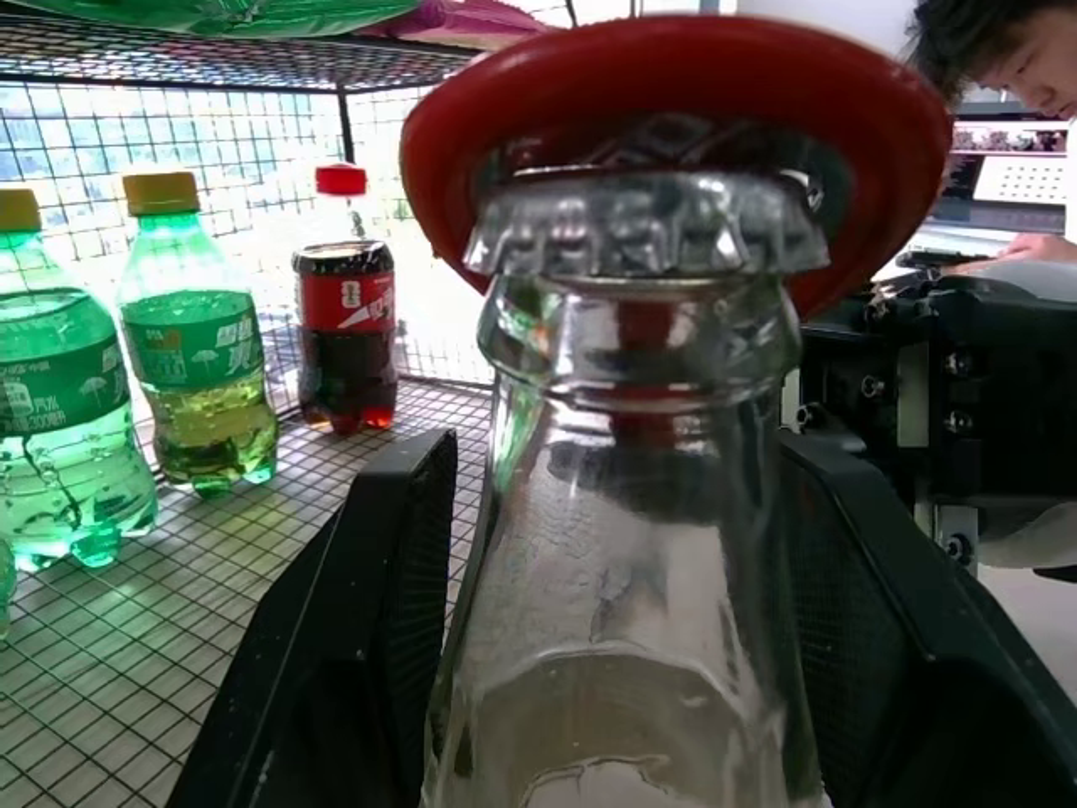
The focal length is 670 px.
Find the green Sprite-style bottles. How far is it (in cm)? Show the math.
Position in the image: (194, 347)
Opposite edges: (158, 175), (223, 488)
Apparent size = sqrt((223 - 158)**2 + (488 - 175)**2) = 320 px
True size ~ 15.7 cm
Distance = focal length * true size / apparent size = 670 * 15.7 / 320 = 32.9 cm
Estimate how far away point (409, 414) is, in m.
0.450
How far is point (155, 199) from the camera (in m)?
0.300
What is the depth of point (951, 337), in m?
0.125
